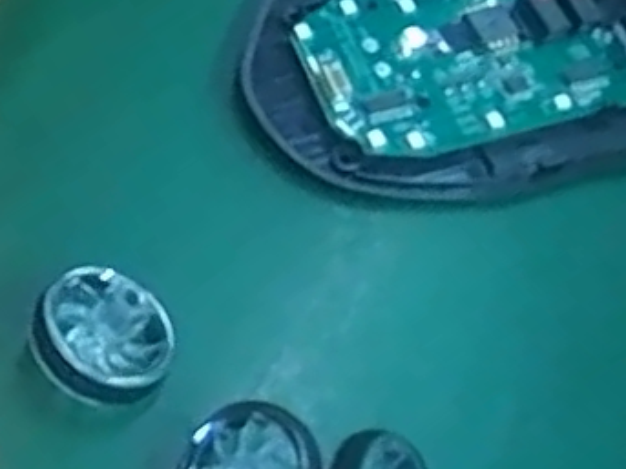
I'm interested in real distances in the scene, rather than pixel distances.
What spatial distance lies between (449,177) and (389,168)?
0.046 ft

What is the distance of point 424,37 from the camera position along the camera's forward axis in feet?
0.75

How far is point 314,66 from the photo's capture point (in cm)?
22.1

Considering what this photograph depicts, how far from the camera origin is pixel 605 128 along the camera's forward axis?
0.23m

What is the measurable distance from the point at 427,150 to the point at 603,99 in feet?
0.14

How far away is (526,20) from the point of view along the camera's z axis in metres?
0.23

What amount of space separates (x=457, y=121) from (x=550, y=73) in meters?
0.03

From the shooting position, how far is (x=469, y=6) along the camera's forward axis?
0.23m

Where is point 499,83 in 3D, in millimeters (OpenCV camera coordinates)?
(41, -34, 227)

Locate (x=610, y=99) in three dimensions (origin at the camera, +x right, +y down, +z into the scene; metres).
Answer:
(0.066, -0.031, 0.233)

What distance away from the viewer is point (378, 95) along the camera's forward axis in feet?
0.72

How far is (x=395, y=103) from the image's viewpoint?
22.0 centimetres

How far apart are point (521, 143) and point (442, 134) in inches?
0.72

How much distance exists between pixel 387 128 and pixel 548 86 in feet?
0.13

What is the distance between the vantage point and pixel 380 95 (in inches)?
8.66

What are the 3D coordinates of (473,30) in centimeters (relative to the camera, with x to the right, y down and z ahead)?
(3.6, -4.6, 23.1)

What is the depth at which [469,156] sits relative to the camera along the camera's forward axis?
22.4 centimetres
